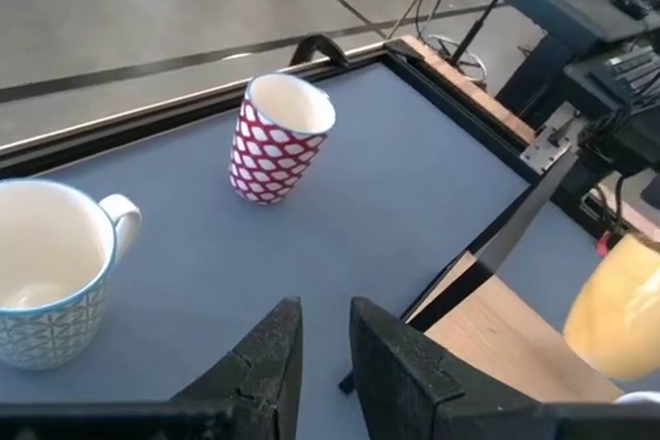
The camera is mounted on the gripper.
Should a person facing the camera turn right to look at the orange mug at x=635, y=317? no
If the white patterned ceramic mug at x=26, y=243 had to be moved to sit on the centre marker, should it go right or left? right
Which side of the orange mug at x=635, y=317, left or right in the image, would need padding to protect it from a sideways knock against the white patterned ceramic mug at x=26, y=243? left
